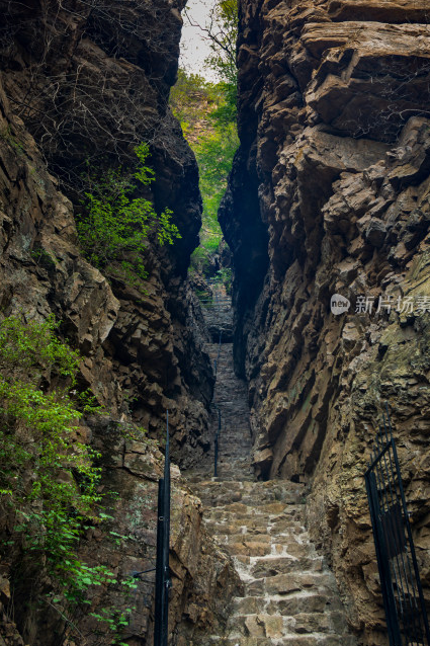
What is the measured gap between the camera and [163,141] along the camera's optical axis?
35.8 ft

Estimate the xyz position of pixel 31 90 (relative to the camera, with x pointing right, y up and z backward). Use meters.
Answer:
(-2.86, 3.62, -7.30)

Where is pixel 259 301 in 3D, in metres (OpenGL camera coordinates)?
(1.45, 0.72, -15.48)

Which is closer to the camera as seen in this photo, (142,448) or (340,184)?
(142,448)

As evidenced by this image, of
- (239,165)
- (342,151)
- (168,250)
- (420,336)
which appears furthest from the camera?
(239,165)

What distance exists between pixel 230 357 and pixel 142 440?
14859 mm

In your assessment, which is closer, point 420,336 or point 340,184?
point 420,336

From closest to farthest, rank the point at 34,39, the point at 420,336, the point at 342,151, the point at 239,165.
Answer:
the point at 420,336 < the point at 34,39 < the point at 342,151 < the point at 239,165

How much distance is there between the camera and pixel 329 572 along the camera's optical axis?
6.06 meters

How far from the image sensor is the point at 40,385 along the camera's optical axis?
464 centimetres

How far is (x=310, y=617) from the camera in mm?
5425

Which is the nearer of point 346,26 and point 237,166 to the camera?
point 346,26

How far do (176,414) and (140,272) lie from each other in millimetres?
3694

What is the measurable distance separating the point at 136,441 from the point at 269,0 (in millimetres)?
11037

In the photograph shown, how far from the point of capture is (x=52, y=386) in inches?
195

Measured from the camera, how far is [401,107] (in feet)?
27.5

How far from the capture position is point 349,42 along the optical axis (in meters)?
8.59

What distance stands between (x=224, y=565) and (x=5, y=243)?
4.44m

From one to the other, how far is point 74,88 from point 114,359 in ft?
16.3

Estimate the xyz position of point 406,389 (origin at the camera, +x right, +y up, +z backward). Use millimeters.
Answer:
(2069, -713, -5153)

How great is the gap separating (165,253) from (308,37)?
564 cm

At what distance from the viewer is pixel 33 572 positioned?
11.3 ft

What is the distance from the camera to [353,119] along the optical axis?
8738 mm
